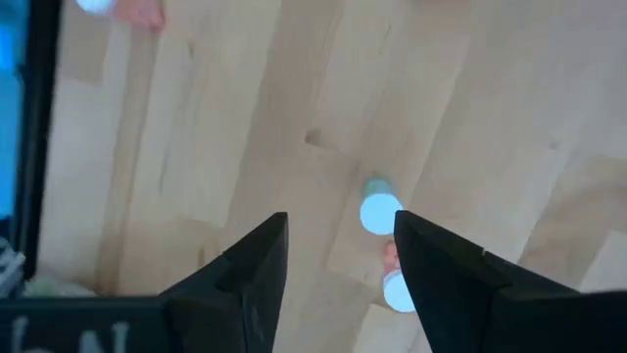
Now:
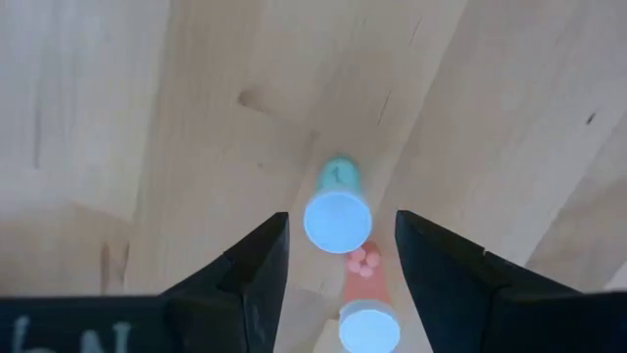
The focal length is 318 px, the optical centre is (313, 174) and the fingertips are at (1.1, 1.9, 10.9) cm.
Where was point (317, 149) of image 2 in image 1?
[361, 172]
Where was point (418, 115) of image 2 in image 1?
[432, 146]
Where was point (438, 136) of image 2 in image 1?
[447, 161]
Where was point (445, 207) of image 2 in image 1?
[455, 213]
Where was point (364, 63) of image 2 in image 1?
[393, 110]
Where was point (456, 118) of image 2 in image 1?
[458, 147]
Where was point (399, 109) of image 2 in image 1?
[418, 142]
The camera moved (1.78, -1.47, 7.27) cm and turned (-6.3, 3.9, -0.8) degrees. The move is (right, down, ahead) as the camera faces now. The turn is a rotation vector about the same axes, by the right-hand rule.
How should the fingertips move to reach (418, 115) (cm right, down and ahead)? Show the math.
Match in image 1: (432, 146)
Lens distortion: small
Corrected for the turn = (432, 146) rotated by (6.3, -3.9, 0.8) degrees = (410, 113)
Shift in x = 410 − 418 = -8 px, too small to triangulate
Depth ≈ 16.4 cm
Right of the camera = (x − centre x) × depth / focal length = (418 − 313) × 16.4 / 318 = 5.4 cm
Down from the camera = (y − centre y) × depth / focal length = (115 − 174) × 16.4 / 318 = -3.0 cm
Offset = (right, down, depth) − fingertips = (5.4, -3.0, 16.4) − (1.1, 1.9, 10.9) = (4.3, -4.9, 5.5) cm
Between the fingers? no
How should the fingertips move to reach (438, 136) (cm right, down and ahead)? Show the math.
Match in image 1: (447, 161)
Lens distortion: small
Corrected for the turn = (447, 161) rotated by (6.3, -3.9, 0.8) degrees = (424, 128)
Shift in x = 424 − 438 = -14 px
Pixels from centre = 424 − 313 = 111 px
Depth = (focal length × move right − pixels from centre × move ahead) / shift = (318 × 1.78 − 111 × 7.27) / (-14) = (566.04 − 806.97) / (-14) = -240.93 / (-14) = 17.2 cm
Right of the camera = (x − centre x) × depth / focal length = (438 − 313) × 17.2 / 318 = 6.8 cm
Down from the camera = (y − centre y) × depth / focal length = (136 − 174) × 17.2 / 318 = -2.1 cm
Offset = (right, down, depth) − fingertips = (6.8, -2.1, 17.2) − (1.1, 1.9, 10.9) = (5.7, -4.0, 6.3) cm
Between the fingers? no
